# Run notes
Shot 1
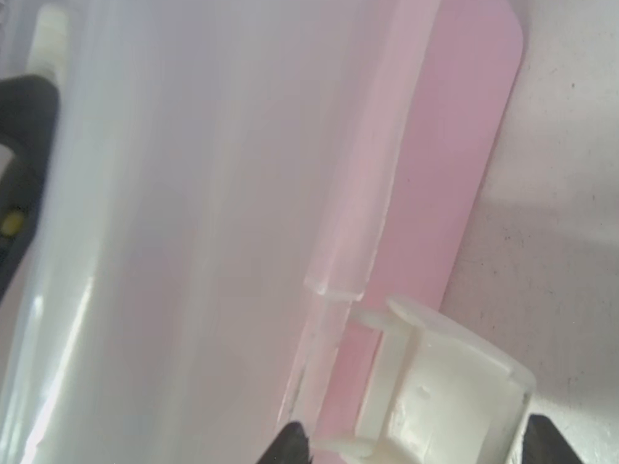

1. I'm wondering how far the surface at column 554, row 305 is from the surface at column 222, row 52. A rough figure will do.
5 inches
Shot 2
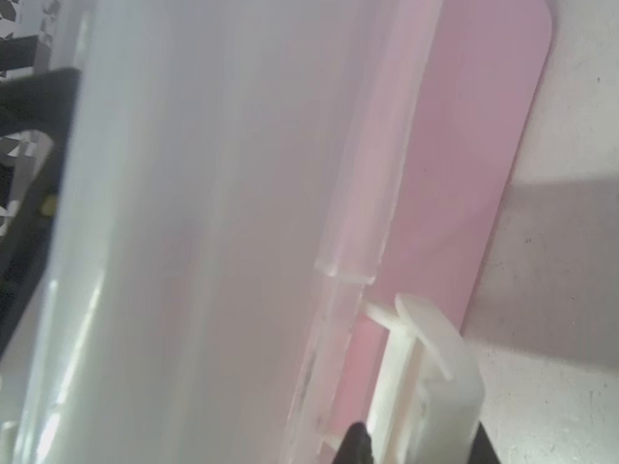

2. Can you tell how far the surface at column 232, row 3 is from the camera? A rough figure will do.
2 inches
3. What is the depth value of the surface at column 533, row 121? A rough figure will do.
5 inches
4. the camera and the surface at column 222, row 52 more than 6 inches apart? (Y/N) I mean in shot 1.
N
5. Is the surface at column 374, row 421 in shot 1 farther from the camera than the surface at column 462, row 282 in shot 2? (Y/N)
N
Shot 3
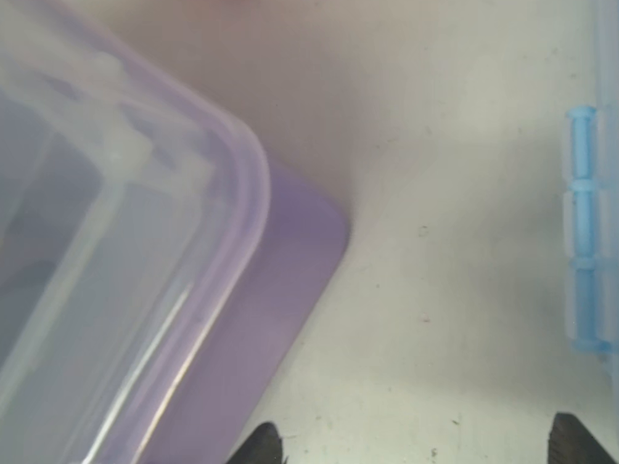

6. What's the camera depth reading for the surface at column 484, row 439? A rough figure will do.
6 inches
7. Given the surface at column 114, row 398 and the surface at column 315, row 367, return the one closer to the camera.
the surface at column 114, row 398
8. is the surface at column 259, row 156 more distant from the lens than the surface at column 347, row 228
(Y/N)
N
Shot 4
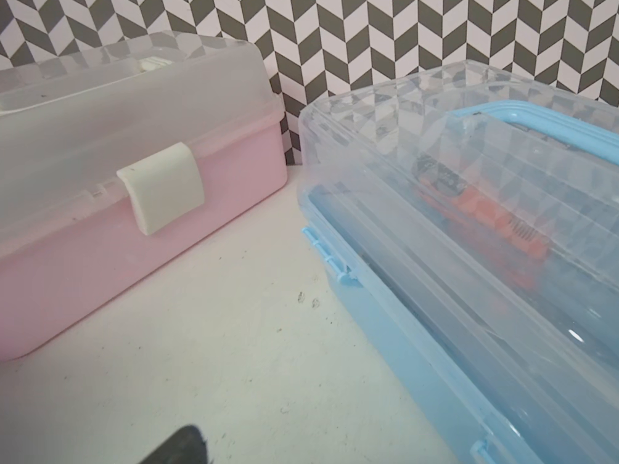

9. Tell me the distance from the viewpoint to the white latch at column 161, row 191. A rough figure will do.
13 inches
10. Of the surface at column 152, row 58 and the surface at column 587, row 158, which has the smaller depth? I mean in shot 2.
the surface at column 152, row 58
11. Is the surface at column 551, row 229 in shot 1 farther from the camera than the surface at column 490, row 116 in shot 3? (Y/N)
N
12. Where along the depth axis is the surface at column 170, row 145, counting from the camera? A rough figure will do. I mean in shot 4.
13 inches
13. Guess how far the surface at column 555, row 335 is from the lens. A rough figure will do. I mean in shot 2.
5 inches
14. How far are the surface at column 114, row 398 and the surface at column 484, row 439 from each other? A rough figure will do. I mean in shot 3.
5 inches
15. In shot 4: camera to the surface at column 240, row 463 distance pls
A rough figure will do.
9 inches
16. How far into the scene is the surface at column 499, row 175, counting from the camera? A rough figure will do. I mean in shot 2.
5 inches
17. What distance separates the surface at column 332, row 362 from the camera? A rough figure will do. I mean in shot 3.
7 inches
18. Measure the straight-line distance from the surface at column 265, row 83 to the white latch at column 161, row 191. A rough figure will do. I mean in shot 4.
5 inches
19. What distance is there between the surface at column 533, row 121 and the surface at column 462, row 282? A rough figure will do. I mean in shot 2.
2 inches
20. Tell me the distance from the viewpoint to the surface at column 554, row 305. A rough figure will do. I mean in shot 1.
5 inches
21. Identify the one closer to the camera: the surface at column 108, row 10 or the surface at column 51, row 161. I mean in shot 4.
the surface at column 51, row 161
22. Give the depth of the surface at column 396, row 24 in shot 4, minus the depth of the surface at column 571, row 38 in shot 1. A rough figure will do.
10 inches
